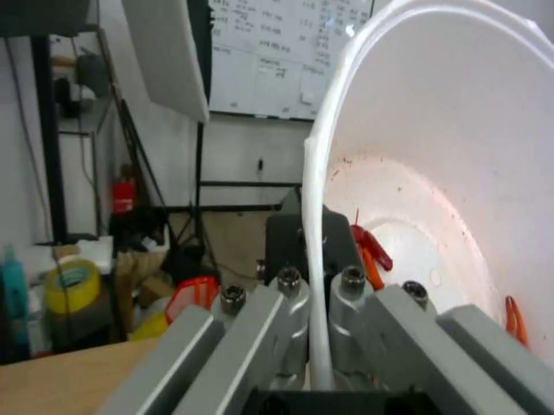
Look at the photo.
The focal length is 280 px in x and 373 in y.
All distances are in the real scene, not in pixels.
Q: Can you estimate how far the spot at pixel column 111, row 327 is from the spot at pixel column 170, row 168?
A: 2.109 m
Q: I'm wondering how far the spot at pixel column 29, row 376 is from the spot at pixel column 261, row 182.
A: 2.694 m
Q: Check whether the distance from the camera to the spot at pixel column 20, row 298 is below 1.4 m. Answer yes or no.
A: yes
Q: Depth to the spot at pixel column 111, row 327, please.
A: 0.794 m
